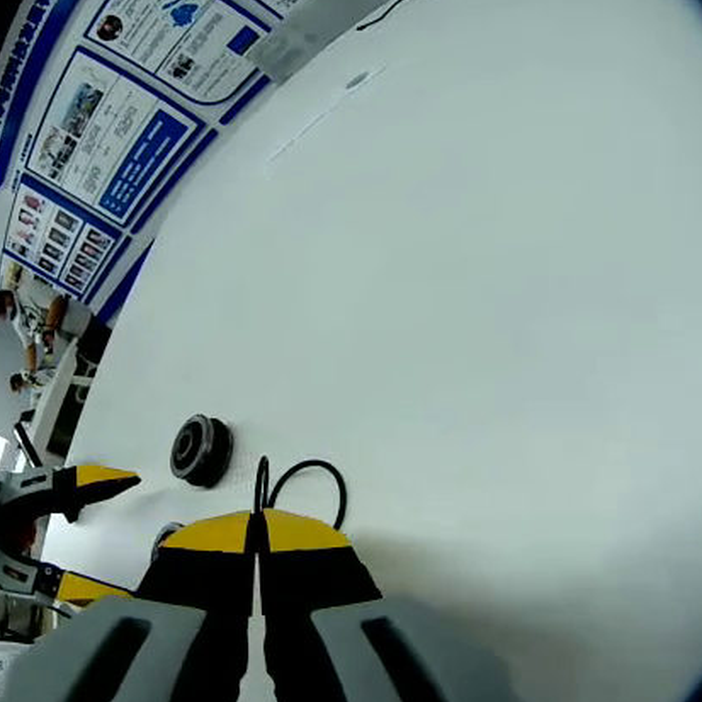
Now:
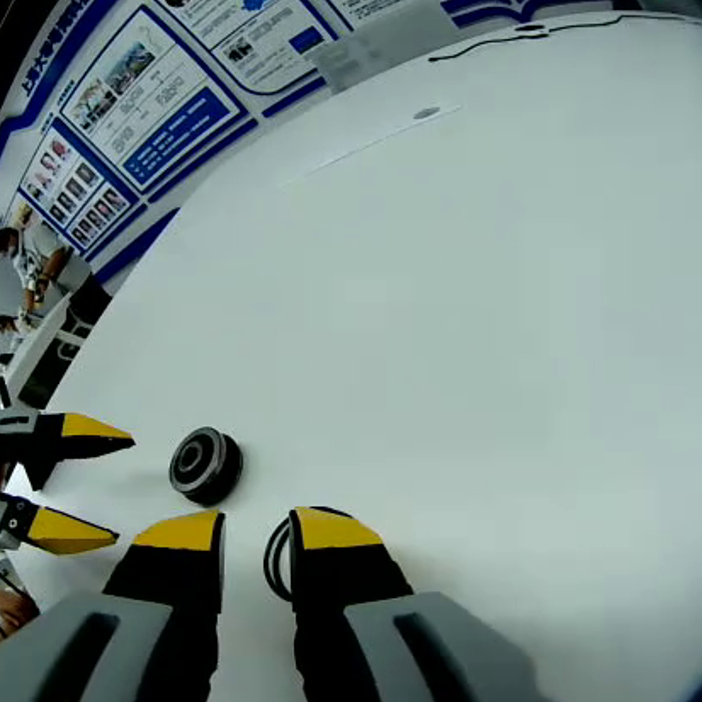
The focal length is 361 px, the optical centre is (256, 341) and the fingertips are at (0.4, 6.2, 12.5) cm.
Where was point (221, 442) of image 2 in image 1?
[209, 425]
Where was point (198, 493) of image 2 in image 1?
[194, 475]
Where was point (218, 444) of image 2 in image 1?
[206, 427]
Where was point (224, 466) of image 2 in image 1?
[214, 446]
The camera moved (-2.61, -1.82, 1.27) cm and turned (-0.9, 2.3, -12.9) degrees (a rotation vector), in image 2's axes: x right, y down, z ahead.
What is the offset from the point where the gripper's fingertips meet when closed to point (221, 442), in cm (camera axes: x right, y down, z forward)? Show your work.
Match in image 1: (209, 425)
Lens distortion: small
Corrected for the turn = (209, 425) rotated by (0.9, -2.3, 12.9) degrees = (177, 405)
Parallax in x = 177 - 221 = -44 px
Pixels from centre = 177 - 256 = -79 px
Depth = (focal length * move right - pixels from centre * move ahead) / parallax = (361 * (-2.61) - (-79) * 1.27) / (-44) = (-942.21 - (-100.33)) / (-44) = -841.88 / (-44) = 19.1 cm
Right of the camera: about -1.9 cm
Down from the camera: about 5.5 cm
From the fingertips = (right, down, depth) - fingertips = (-1.9, 5.5, 19.1) - (0.4, 6.2, 12.5) = (-2.3, -0.7, 6.6) cm
Is that point where the fingertips would close? no
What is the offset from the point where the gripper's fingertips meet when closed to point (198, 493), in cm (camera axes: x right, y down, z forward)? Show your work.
Match in image 1: (194, 475)
Lens distortion: small
Corrected for the turn = (194, 475) rotated by (0.9, -2.3, 12.9) degrees = (152, 451)
Parallax in x = 152 - 198 = -46 px
Pixels from centre = 152 - 256 = -104 px
Depth = (focal length * move right - pixels from centre * move ahead) / parallax = (361 * (-2.61) - (-104) * 1.27) / (-46) = (-942.21 - (-132.08)) / (-46) = -810.13 / (-46) = 17.6 cm
Right of the camera: about -3.1 cm
Down from the camera: about 8.0 cm
From the fingertips = (right, down, depth) - fingertips = (-3.1, 8.0, 17.6) - (0.4, 6.2, 12.5) = (-3.5, 1.8, 5.1) cm
Is that point where the fingertips would close? no
